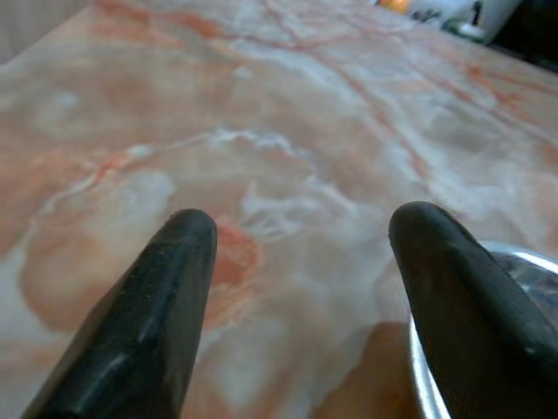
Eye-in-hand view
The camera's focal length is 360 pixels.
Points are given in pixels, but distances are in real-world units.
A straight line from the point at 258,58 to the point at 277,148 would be 0.151 metres long.
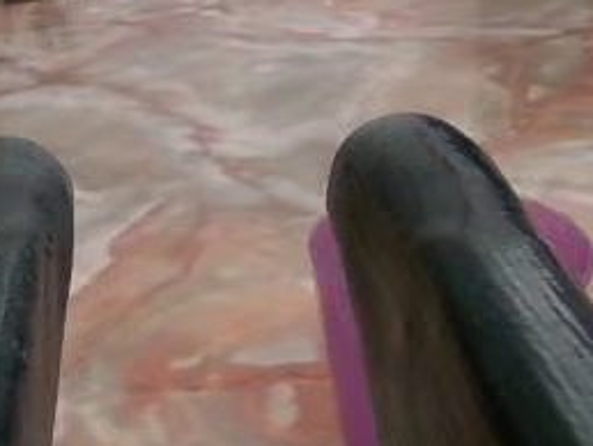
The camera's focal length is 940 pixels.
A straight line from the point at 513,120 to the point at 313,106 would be 0.127 metres long.
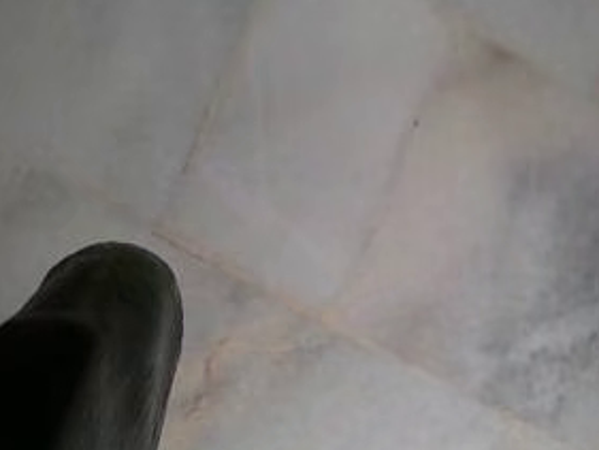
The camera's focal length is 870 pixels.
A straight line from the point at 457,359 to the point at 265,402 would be 0.150 metres long.
